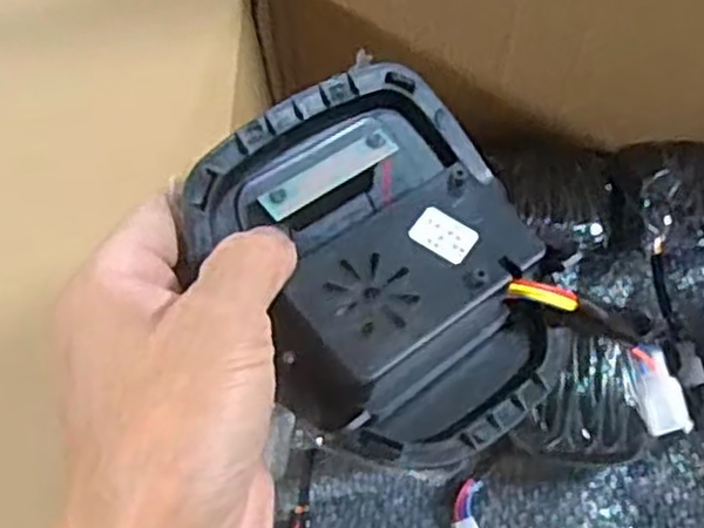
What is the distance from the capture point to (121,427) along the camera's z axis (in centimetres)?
22.3

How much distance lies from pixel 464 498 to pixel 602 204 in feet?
0.78

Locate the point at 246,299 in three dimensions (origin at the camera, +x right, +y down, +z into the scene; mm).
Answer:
(-30, 10, 242)

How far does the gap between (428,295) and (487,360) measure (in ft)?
0.12

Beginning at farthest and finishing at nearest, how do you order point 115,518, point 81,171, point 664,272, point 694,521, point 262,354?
point 664,272 > point 694,521 > point 81,171 > point 262,354 > point 115,518

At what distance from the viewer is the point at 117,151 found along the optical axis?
48.0 centimetres

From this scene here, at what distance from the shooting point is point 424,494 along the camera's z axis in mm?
579

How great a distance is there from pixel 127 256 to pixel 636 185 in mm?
468

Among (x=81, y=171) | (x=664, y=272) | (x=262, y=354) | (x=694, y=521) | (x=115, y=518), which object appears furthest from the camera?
(x=664, y=272)

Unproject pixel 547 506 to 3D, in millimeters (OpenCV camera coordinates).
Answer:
(130, 161, 566)

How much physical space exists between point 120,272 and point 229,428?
0.06m

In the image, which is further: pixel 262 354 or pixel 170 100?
pixel 170 100

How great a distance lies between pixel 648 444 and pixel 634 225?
0.517 feet

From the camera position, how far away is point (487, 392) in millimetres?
295

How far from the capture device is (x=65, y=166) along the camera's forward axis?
474 millimetres

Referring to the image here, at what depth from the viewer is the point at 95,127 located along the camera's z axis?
48.3 centimetres

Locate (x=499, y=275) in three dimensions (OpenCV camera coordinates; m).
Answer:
(0.049, 0.004, 0.285)

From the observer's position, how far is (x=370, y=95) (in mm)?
310

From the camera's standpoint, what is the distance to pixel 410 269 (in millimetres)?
284

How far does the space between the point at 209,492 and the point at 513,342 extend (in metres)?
0.13

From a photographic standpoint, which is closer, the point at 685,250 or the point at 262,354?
the point at 262,354

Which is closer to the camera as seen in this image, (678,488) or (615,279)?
(678,488)

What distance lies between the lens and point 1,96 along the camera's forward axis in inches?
18.89
